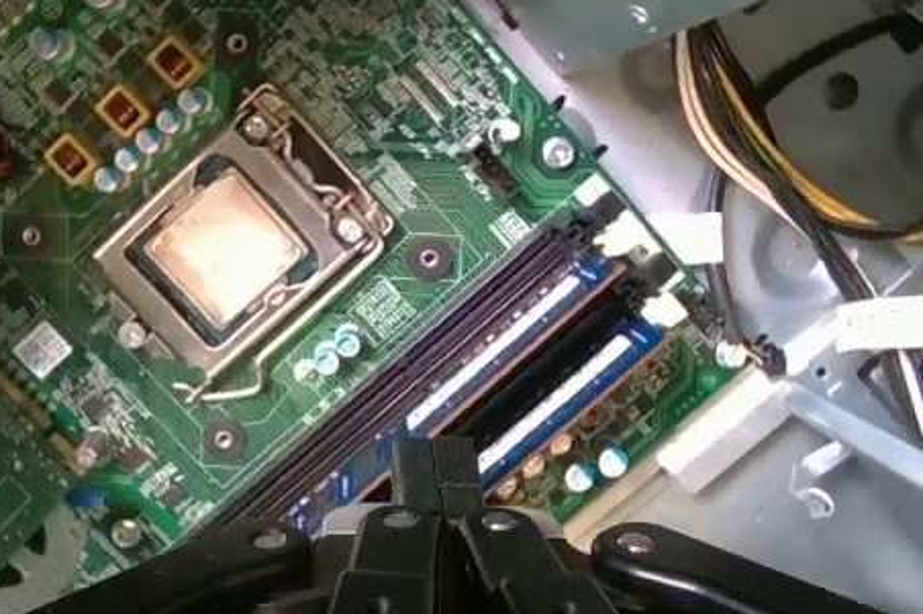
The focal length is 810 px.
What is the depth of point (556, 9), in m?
0.18
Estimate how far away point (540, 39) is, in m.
0.21
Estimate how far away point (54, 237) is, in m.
0.21
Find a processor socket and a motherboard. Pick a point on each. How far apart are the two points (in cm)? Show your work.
Processor socket: at (266, 225), depth ≈ 20.8 cm
Motherboard: at (211, 213), depth ≈ 20.8 cm
Difference across the image ≈ 1.4 cm
Depth difference = 20.8 - 20.8 = 0.0 cm
Straight-line distance = √(difference across the image² + depth difference²) = √(1.4² + 0.0²) = 1.4 cm
